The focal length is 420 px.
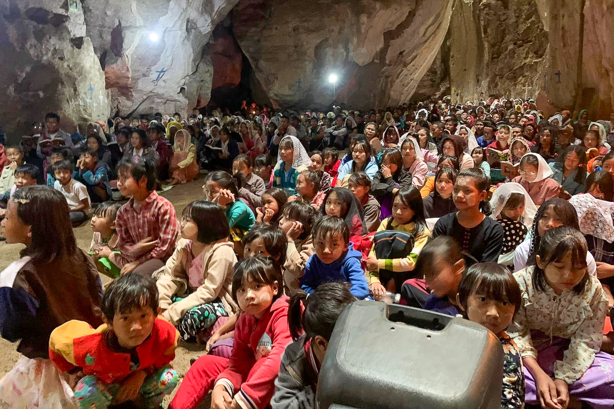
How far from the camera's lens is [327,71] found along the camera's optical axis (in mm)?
14750

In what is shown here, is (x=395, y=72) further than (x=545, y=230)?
Yes

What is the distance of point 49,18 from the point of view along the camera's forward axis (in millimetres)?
7867

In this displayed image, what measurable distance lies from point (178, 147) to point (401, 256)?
584cm

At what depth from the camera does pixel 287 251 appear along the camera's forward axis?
2795 millimetres

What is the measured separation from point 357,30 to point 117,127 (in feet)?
27.0

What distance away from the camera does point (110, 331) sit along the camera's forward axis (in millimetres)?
1670

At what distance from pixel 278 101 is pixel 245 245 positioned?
13.6m

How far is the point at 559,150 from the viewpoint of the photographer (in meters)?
5.53

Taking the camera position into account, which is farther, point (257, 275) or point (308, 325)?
point (257, 275)

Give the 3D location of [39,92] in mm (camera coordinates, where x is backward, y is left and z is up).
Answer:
(-7852, 4967, 2073)

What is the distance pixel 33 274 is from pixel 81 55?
27.3ft

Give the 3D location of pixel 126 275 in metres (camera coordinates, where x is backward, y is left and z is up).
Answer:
(-1.71, 0.73, -0.29)

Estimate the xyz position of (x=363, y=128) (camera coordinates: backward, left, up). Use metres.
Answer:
(-12.14, -1.62, 2.19)

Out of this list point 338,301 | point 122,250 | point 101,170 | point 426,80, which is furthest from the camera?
point 426,80

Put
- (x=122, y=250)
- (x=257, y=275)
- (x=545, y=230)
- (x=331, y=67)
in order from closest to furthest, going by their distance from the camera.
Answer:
(x=257, y=275), (x=545, y=230), (x=122, y=250), (x=331, y=67)

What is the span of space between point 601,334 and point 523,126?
20.8 ft

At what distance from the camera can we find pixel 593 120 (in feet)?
27.7

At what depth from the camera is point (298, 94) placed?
1507 cm

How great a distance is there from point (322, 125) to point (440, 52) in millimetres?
17801

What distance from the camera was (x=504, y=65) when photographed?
67.8 feet

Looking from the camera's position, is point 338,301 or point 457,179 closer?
point 338,301

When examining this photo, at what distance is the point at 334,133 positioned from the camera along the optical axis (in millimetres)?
10516
